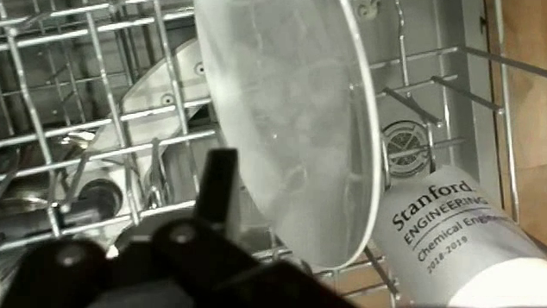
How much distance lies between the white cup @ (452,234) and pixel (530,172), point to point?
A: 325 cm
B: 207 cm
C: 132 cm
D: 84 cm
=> D
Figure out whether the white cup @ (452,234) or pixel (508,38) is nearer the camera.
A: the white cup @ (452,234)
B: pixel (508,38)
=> A
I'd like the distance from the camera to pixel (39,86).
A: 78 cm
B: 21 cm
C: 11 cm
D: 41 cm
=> A
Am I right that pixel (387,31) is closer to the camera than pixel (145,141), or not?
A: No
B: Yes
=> A
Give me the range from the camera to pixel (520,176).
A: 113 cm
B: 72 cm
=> A
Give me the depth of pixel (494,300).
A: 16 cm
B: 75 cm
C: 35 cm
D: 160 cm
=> C
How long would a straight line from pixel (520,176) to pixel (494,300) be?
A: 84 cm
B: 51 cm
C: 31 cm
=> A
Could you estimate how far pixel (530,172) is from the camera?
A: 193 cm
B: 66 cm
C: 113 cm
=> C
